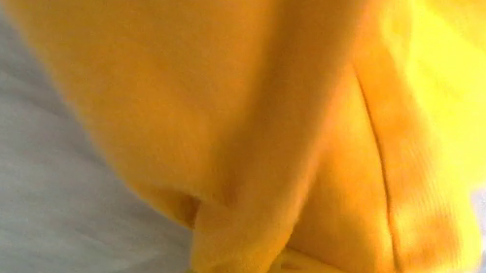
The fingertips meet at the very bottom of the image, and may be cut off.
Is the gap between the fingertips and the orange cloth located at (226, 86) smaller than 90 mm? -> Yep
